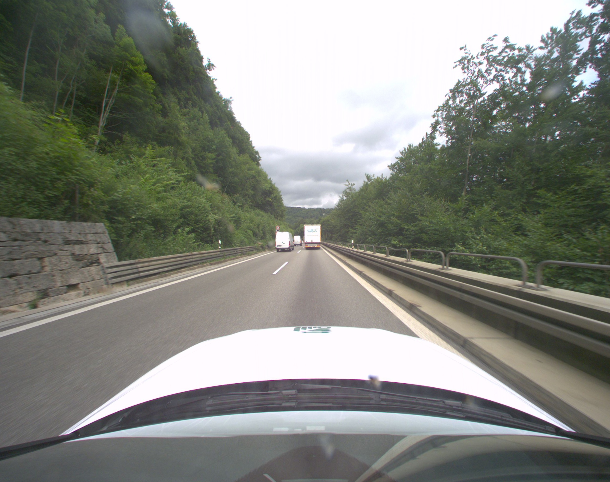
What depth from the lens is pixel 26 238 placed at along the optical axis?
549 centimetres

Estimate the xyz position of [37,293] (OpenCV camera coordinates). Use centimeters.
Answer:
(-639, 124, 536)

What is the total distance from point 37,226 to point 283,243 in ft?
76.3

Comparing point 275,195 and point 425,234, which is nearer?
point 425,234

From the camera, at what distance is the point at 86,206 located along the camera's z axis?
7.66 metres

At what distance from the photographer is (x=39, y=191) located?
6187 mm

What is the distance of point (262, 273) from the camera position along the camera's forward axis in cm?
1091

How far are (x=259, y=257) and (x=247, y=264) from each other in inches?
233

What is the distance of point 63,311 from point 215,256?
1039 centimetres

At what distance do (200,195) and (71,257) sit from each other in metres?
14.3

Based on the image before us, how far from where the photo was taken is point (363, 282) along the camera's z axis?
823cm

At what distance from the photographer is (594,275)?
7.21 meters

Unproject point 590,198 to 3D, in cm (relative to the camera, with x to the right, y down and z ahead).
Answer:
(1485, -212, 1207)

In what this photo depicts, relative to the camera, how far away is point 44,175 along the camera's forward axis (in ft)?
20.6

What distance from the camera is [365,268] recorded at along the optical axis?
36.2 feet

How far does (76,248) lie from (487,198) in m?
25.4

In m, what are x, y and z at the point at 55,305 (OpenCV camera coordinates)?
(-6.14, 1.58, 5.52)

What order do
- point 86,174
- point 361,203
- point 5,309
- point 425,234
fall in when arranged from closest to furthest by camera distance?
1. point 5,309
2. point 86,174
3. point 425,234
4. point 361,203

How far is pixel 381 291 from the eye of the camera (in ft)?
22.0

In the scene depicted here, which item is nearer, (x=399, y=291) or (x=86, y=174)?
(x=399, y=291)

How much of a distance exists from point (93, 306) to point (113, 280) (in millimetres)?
2015

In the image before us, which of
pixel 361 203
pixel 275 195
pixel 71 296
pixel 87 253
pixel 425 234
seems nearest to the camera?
pixel 71 296

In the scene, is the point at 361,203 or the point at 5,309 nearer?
the point at 5,309
